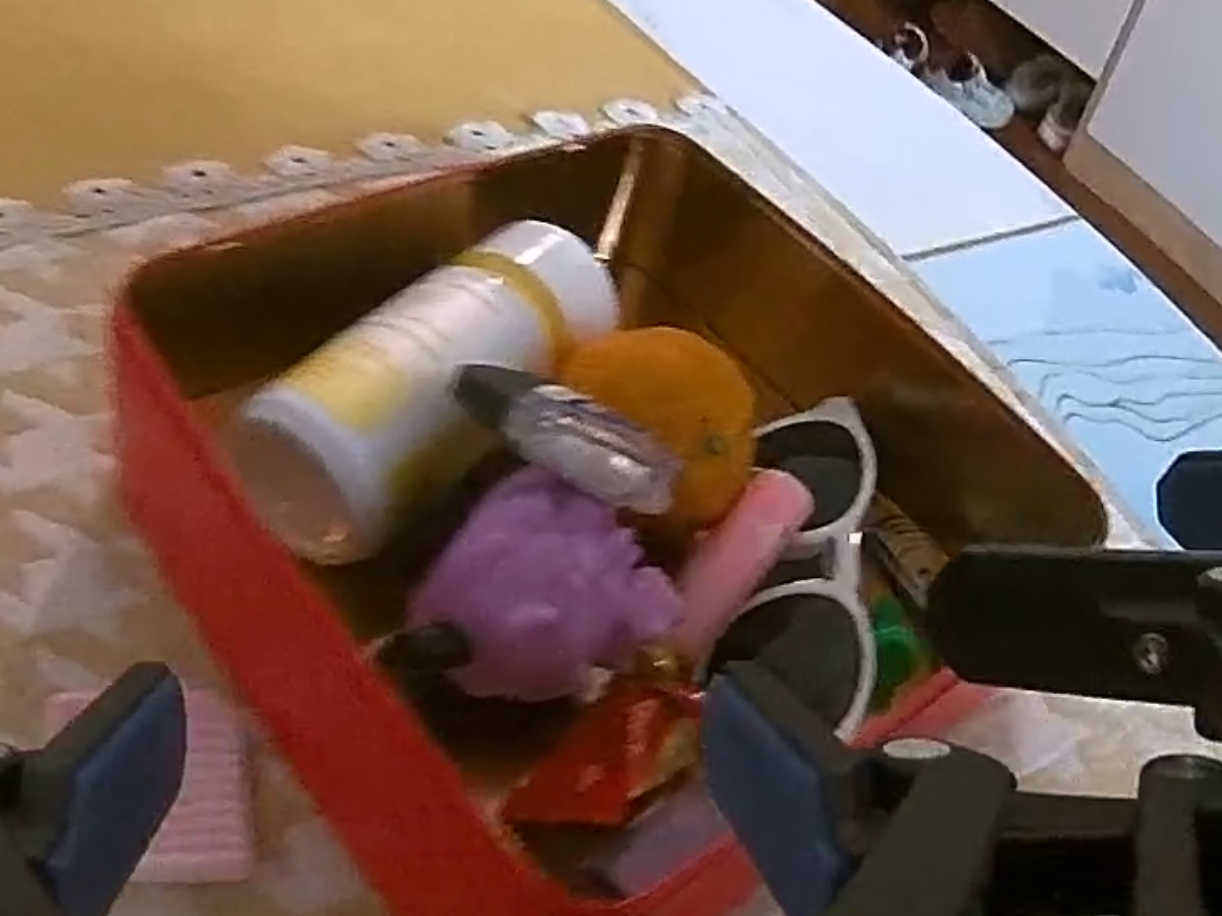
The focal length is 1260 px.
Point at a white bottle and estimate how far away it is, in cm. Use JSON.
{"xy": [343, 447], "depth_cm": 27.0}
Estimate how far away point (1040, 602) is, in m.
0.145
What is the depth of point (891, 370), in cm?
32.5
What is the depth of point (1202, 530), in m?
0.188
